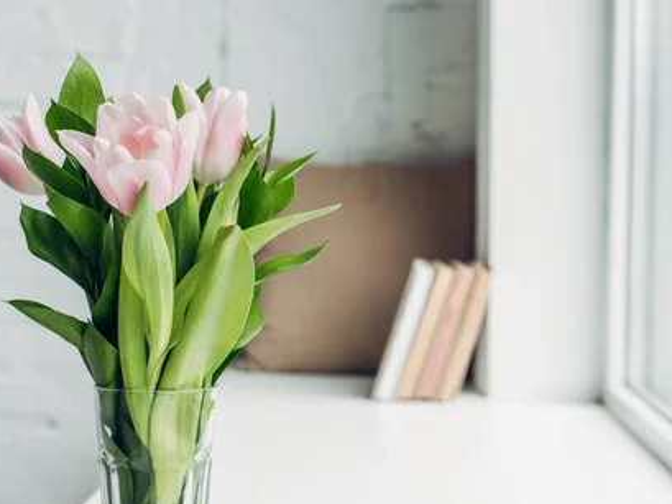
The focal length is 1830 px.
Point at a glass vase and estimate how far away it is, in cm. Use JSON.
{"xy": [155, 498], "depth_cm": 127.3}
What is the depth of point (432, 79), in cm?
254.4
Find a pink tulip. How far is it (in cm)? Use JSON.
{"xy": [137, 151], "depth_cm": 118.9}
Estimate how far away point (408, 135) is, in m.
2.552
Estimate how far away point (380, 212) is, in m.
2.460
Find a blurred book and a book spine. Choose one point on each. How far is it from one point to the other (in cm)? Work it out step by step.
Blurred book: at (434, 332), depth ~ 226.2 cm
Book spine: at (403, 330), depth ~ 224.2 cm
Offset across the image ~ 3.8 cm
Depth offset = 226.2 - 224.2 = 2.0 cm
Distance = sqrt(offset across the image**2 + depth offset**2) = sqrt(3.8**2 + 2.0**2) = 4.3 cm
